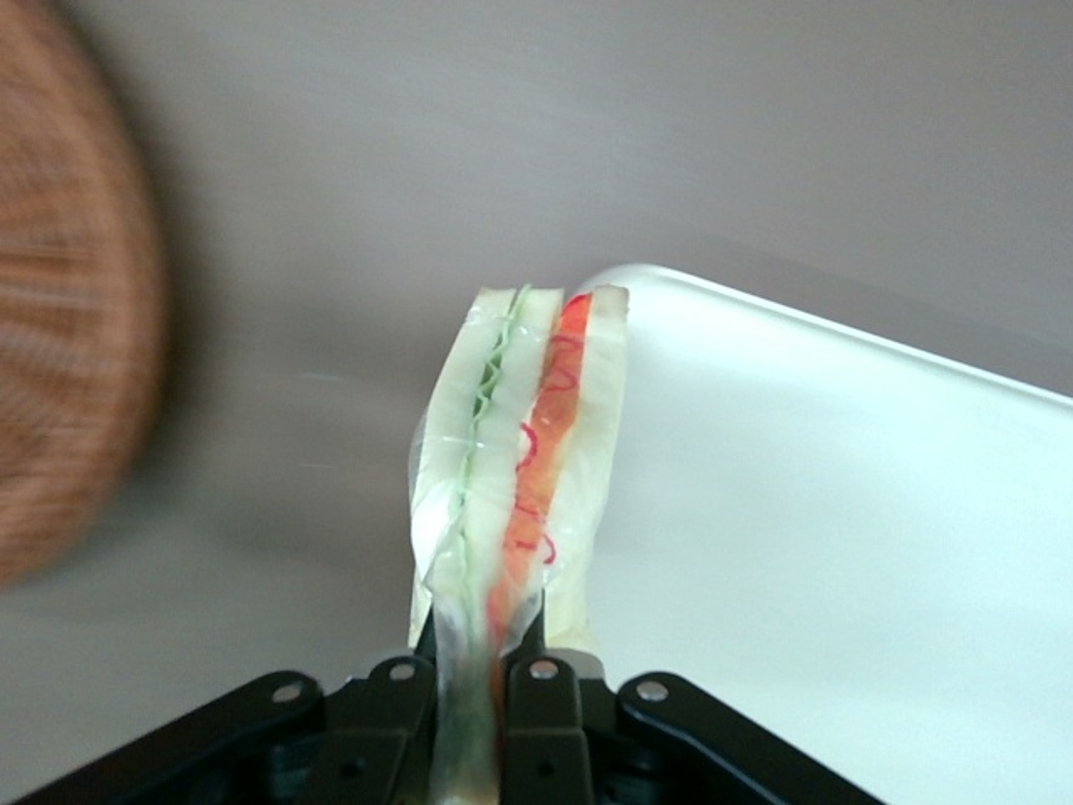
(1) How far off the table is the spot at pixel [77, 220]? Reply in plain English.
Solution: It's 1.7 cm up.
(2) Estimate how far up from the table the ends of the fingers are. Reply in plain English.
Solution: The drop is 14.6 cm.
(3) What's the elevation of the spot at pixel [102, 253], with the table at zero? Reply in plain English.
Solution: It's 3.3 cm up.
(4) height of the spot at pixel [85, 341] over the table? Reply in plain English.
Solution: It's 1.7 cm up.
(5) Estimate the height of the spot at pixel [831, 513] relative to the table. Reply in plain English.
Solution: Its height is 0.0 cm.
